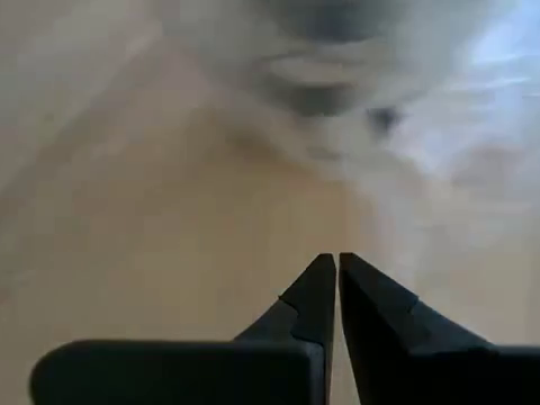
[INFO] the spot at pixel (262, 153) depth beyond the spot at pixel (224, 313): 1.5 in.
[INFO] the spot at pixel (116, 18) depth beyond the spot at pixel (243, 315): 3.3 in.
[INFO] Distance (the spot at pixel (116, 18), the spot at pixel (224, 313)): 7.2 in.
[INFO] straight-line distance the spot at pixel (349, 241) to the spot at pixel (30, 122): 6.0 in.
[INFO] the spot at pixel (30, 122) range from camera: 6.7 in.
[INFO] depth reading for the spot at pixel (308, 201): 6.3 in.
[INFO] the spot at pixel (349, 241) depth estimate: 5.9 in.
